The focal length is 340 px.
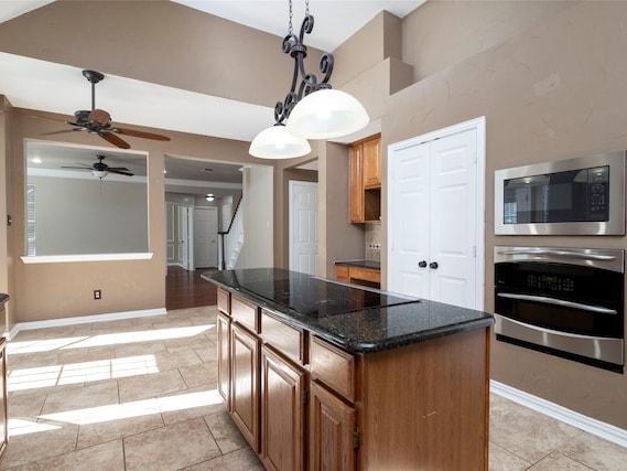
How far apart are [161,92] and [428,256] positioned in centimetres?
318

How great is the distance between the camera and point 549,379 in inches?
88.7

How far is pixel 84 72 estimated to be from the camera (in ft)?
10.2

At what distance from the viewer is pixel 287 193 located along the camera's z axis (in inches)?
230

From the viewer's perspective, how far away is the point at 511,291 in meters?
2.42

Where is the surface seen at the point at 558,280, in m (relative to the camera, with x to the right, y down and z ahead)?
(1.55, 0.29, 2.17)

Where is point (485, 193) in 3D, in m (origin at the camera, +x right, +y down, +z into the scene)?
(1.30, -0.32, 2.59)

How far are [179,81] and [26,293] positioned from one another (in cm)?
328

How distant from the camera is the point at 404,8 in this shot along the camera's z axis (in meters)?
3.61

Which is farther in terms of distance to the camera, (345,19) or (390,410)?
(345,19)

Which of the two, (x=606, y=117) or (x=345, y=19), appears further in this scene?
(x=345, y=19)

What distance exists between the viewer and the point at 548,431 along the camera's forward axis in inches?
81.8

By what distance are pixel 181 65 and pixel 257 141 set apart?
2.08 m

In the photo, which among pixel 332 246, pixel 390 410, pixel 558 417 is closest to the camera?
pixel 390 410

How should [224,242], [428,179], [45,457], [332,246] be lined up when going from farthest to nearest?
[224,242], [332,246], [428,179], [45,457]

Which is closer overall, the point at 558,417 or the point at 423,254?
the point at 558,417

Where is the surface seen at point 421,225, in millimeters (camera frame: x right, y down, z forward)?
(990, -91, 3139)

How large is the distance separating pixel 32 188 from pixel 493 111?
30.1ft

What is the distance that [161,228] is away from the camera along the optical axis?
16.4 feet

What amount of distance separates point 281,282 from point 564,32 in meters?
2.35

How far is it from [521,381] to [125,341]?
3.83 m

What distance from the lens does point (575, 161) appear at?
6.82 feet

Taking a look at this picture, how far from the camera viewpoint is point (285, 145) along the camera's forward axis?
2.15 m
